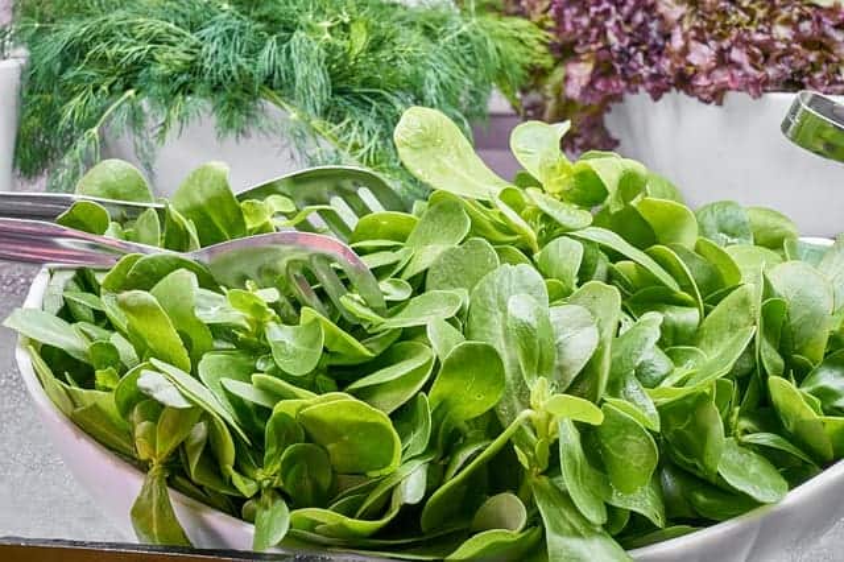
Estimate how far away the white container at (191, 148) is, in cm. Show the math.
Edges: (102, 156), (293, 139)
True size ≈ 12.9 cm
Size in the image = sqrt((293 - 102)^2 + (156 - 139)^2) = 192 px
Focal length ≈ 2190 px
Distance from the camera = focal length * true size / size in the image = 2190 * 12.9 / 192 = 147.1 cm
